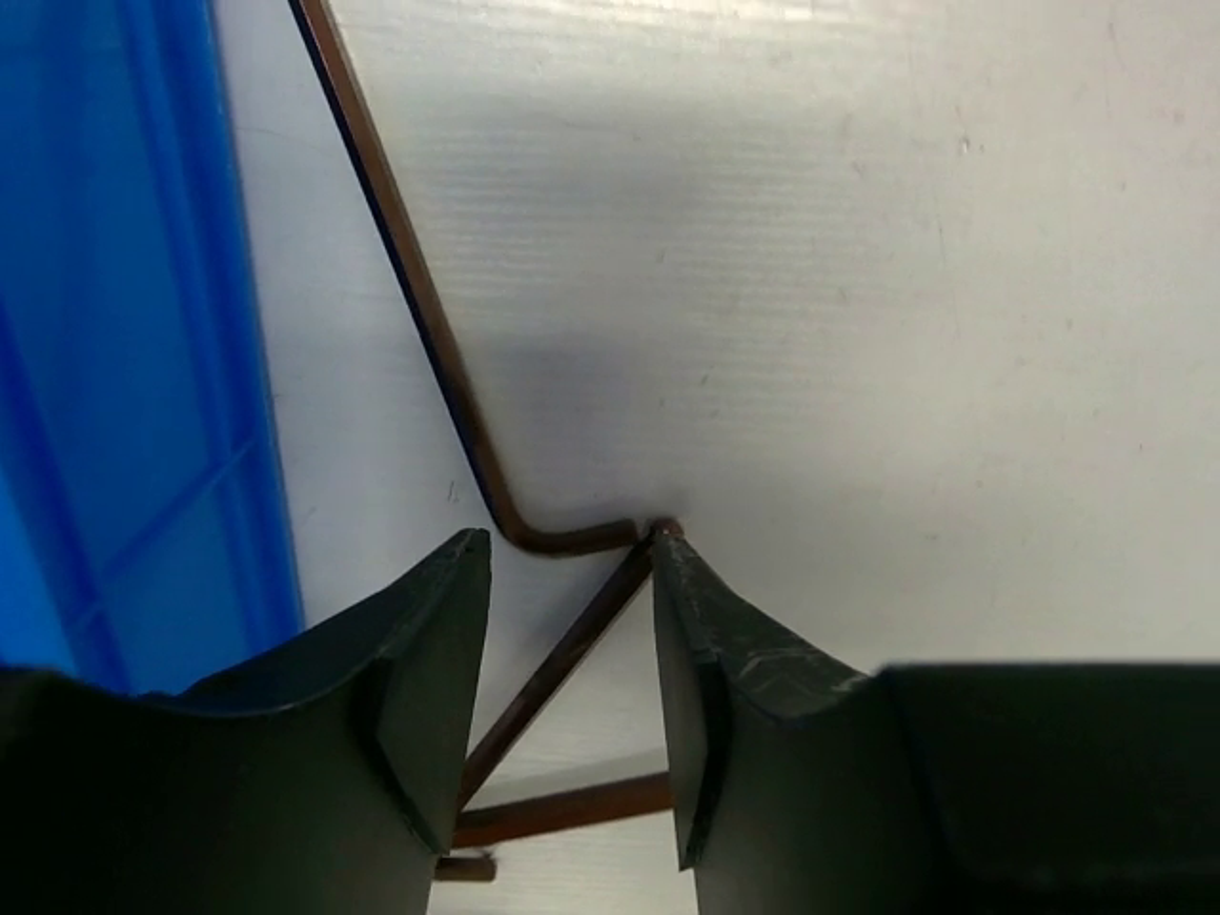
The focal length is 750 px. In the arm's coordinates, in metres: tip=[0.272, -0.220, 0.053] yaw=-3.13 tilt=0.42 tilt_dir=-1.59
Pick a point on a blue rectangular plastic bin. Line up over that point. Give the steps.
Blue rectangular plastic bin: at (149, 576)
Going straight down, the gripper lands at: (573, 457)
Gap right in the picture ≈ -0.075 m
Gap up in the picture ≈ 0.005 m (measured parallel to the ground, though from here the point appears below the landing spot)
Picture right, in the arm's axes = (cos(yaw), sin(yaw)) = (cos(-3.13), sin(-3.13)) = (-1.000, -0.012)
Picture up, in the arm's axes = (-sin(yaw), cos(yaw)) = (0.012, -1.000)
Move = gap right × picture right + gap up × picture up = -0.075 × (-1.000, -0.012) + 0.005 × (0.012, -1.000) = (0.075, -0.004) m
Target = tip + move = (0.272, -0.220) + (0.075, -0.004) = (0.347, -0.224) m
Length of the move = √(0.075² + (-0.004)²) = 0.075 m
Lined up before moving (within 0.02 m)? 0.075 ≥ 0.02, so no
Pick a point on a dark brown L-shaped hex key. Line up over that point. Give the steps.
Dark brown L-shaped hex key: at (319, 33)
Going straight down, the gripper lands at: (573, 457)
Gap right in the picture ≈ -0.047 m
Gap up in the picture ≈ 0.093 m
Picture right, in the arm's axes = (cos(yaw), sin(yaw)) = (cos(-3.13), sin(-3.13)) = (-1.000, -0.012)
Picture up, in the arm's axes = (-sin(yaw), cos(yaw)) = (0.012, -1.000)
Move = gap right × picture right + gap up × picture up = -0.047 × (-1.000, -0.012) + 0.093 × (0.012, -1.000) = (0.048, -0.092) m
Target = tip + move = (0.272, -0.220) + (0.048, -0.092) = (0.320, -0.312) m
Length of the move = √(0.048² + (-0.092)²) = 0.104 m
Lined up before moving (within 0.02 m)? 0.104 ≥ 0.02, so no
